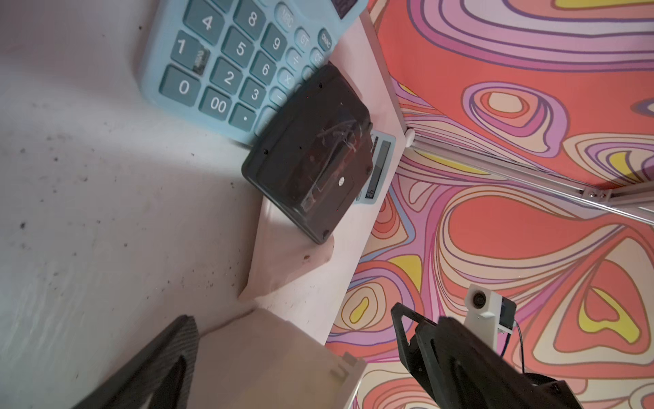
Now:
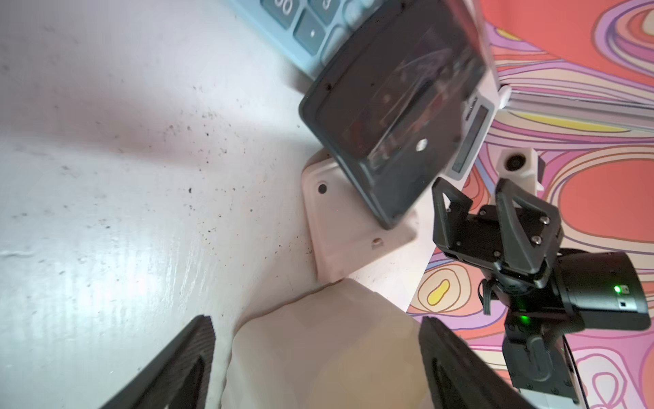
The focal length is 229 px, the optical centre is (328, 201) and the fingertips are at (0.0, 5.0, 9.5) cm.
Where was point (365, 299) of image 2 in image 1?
[277, 329]
